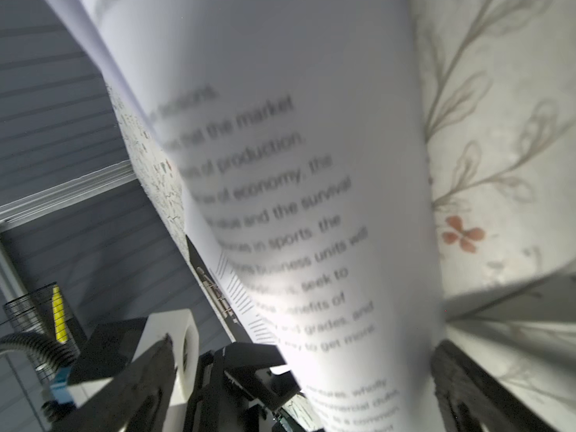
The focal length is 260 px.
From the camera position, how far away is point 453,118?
6.4 cm

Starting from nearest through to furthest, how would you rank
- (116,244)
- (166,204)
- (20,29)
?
(20,29)
(166,204)
(116,244)

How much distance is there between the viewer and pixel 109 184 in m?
0.862

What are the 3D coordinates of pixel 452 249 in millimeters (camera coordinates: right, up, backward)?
(53, -10, -82)

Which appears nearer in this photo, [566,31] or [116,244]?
[566,31]

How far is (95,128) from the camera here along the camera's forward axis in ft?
2.232

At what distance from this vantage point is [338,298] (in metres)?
0.074

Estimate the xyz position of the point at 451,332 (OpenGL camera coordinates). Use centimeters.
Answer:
(6.3, -4.2, -9.9)

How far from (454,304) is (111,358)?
5.60 inches

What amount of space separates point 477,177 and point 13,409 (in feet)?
3.336

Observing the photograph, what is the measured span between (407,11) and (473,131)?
32 millimetres

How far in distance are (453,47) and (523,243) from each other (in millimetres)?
49

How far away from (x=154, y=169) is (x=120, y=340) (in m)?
0.442

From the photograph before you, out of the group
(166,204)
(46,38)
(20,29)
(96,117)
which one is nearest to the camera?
(20,29)

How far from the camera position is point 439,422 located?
0.103 m

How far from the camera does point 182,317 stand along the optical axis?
0.141 meters

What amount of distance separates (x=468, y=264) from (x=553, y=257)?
0.022m

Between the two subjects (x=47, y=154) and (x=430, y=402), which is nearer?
(x=430, y=402)

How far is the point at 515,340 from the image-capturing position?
7.9 centimetres

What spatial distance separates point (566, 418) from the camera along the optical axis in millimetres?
77

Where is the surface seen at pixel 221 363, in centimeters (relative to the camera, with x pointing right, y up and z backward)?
(-4.6, -9.7, -19.4)

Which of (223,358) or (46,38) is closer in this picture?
(223,358)

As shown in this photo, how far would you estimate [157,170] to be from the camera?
0.488 metres
